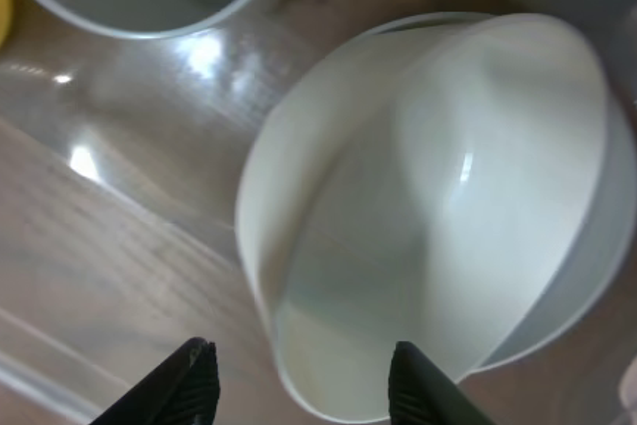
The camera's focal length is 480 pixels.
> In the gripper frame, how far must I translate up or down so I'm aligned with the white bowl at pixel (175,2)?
6.6 centimeters up
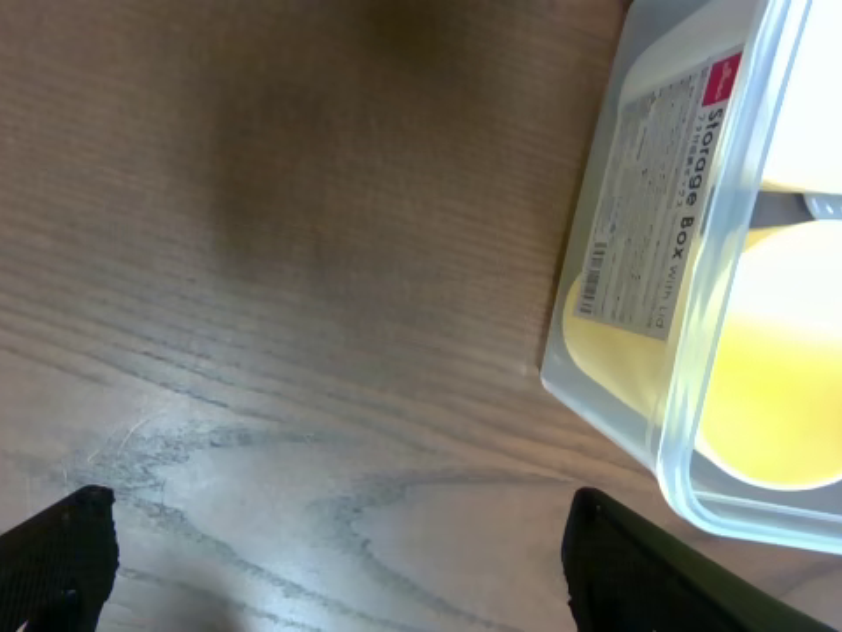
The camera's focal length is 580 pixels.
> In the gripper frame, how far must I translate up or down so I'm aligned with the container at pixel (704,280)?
1.8 centimeters up
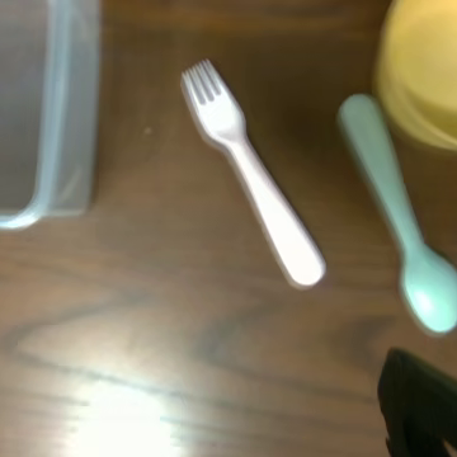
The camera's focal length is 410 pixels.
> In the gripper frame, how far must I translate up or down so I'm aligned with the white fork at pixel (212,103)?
3.2 centimeters up
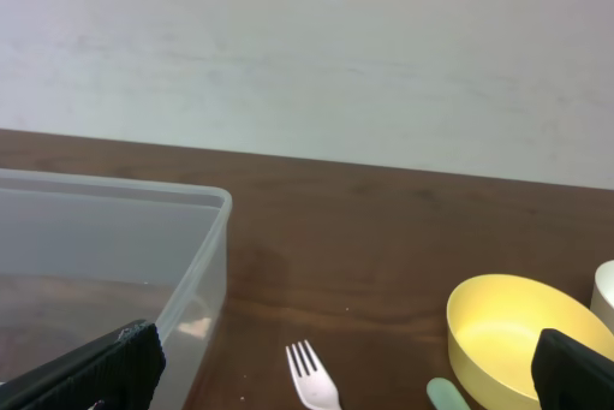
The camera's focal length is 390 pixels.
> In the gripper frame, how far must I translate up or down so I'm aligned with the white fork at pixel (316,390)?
15.4 centimeters down
